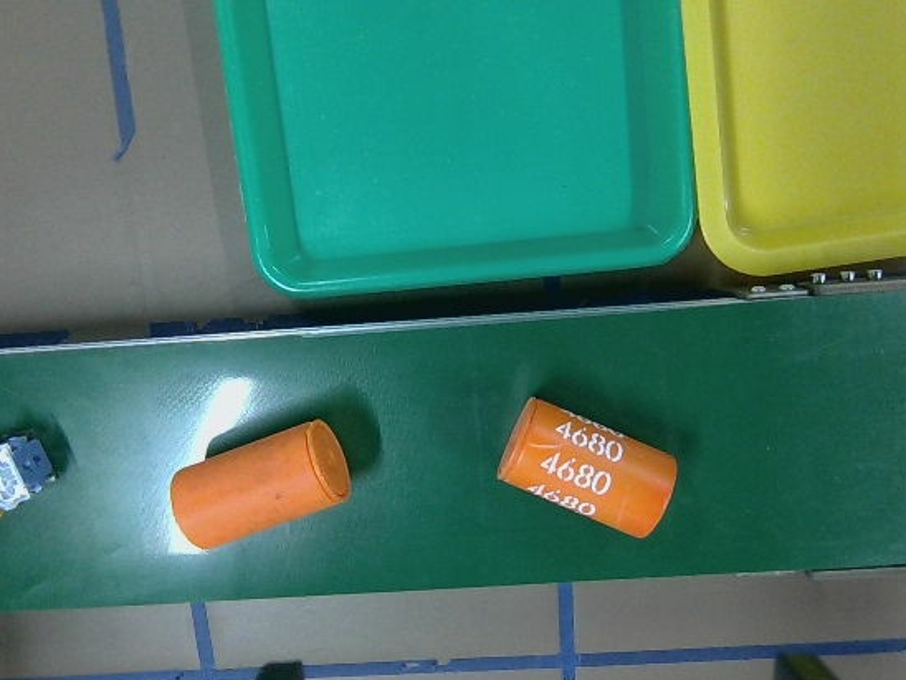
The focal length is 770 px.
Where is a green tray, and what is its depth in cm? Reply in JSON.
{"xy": [447, 141], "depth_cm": 44.2}
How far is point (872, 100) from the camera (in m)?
0.431
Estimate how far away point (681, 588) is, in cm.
50.2
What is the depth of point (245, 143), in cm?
42.7
